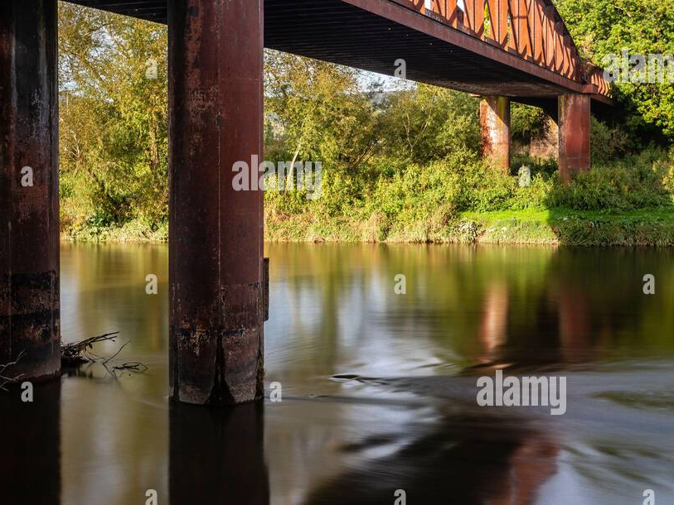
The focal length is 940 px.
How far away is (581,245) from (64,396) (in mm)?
28670

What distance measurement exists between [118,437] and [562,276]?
19.7m

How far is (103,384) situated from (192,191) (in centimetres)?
368

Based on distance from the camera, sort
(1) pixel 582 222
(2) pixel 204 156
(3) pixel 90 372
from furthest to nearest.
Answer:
(1) pixel 582 222
(3) pixel 90 372
(2) pixel 204 156

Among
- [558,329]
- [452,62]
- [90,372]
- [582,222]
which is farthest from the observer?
[582,222]

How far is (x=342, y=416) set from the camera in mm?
12253

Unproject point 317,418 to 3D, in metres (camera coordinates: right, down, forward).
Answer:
(-0.25, 2.10, 12.01)

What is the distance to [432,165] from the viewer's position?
42.4 metres

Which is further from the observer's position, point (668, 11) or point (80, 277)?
point (668, 11)

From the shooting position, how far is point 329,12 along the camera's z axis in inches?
656

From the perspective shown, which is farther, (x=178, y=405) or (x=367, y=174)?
(x=367, y=174)

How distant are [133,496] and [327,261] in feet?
80.7

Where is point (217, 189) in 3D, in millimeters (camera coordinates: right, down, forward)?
(-1498, -785, 11727)

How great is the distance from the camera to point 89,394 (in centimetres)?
1308

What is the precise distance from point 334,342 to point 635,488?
8722 mm

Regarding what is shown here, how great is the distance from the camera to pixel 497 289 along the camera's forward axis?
25347mm

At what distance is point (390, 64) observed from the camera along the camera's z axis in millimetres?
24608

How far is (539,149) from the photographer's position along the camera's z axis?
50044 millimetres

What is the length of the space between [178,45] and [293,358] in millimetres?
6300

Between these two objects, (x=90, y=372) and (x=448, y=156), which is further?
(x=448, y=156)

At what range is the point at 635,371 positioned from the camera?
602 inches

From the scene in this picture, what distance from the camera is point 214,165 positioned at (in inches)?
461

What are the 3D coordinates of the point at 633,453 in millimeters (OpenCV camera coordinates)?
(3275, 2219, 10747)
